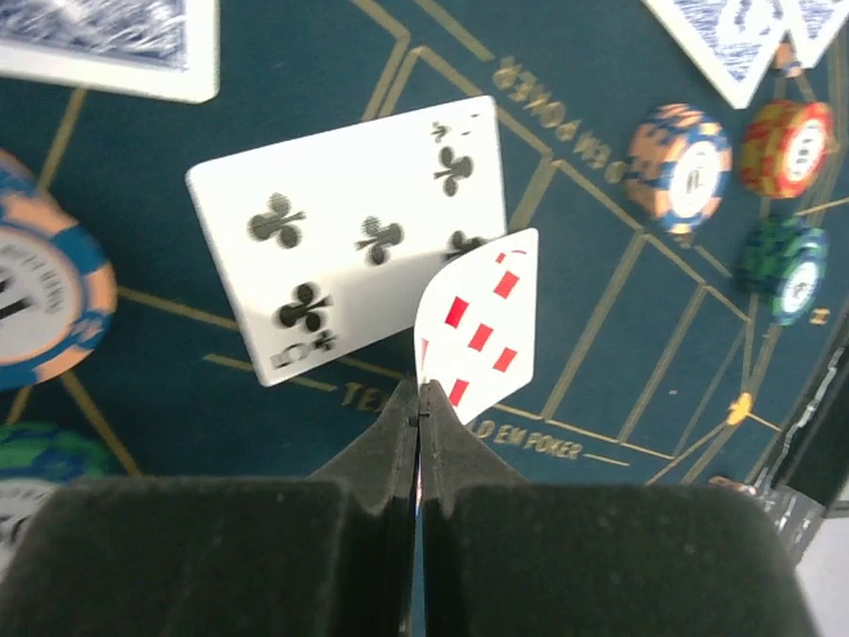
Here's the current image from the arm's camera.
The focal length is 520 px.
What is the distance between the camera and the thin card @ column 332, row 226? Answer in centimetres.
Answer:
14.3 cm
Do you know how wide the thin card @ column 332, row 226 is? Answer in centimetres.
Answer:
6.3 cm
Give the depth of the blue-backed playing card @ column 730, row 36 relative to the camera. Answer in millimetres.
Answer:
191 mm
